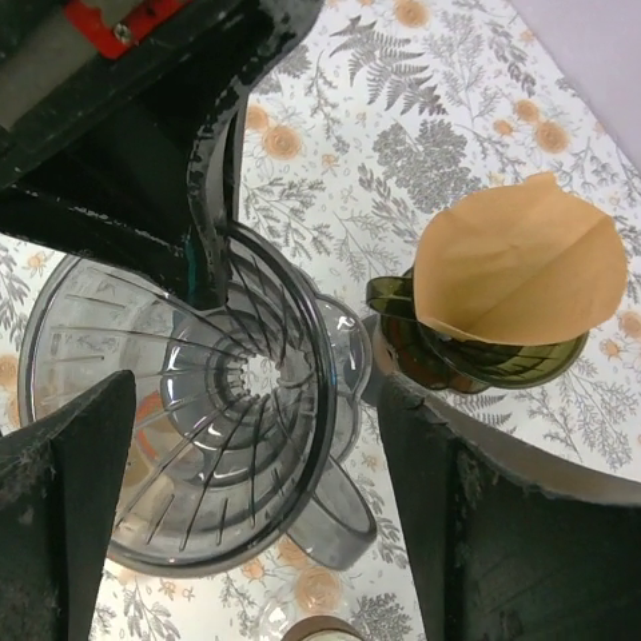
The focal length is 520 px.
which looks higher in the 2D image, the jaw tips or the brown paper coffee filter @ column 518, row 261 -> In the 2D image, the brown paper coffee filter @ column 518, row 261 appears higher than the jaw tips.
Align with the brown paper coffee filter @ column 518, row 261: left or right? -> Easy: right.
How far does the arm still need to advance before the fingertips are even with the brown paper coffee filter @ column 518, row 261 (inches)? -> About 5.7 in.
